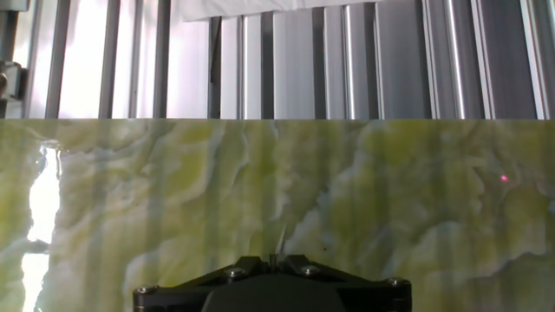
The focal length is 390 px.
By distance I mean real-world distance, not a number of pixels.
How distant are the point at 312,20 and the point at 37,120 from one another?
21.8cm

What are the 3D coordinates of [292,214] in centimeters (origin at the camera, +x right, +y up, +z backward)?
(0.9, -4.3, -27.4)

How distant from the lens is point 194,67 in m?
0.298

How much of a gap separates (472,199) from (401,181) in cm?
4.9

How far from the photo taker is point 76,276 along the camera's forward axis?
0.266 m

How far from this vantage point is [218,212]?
10.80 inches

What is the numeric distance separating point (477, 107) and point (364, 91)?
83 millimetres

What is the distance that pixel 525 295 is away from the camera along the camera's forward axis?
0.262m

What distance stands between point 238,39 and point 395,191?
0.164 meters

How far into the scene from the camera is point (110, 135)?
285 millimetres

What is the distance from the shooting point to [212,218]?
27.3 cm

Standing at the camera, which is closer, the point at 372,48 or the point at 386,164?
the point at 386,164

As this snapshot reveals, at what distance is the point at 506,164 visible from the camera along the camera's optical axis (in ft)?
0.917

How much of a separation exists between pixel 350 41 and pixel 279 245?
163 mm

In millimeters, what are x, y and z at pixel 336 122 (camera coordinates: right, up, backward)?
(42, 22, -287)

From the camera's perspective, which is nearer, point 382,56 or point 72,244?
point 72,244

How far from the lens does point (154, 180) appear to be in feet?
0.915

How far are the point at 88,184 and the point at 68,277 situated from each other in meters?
0.064

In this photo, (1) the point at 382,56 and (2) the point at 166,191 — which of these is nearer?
(2) the point at 166,191

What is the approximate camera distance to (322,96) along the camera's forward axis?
0.961 feet

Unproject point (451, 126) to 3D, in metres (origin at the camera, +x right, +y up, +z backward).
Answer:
(0.124, 0.019, -0.285)
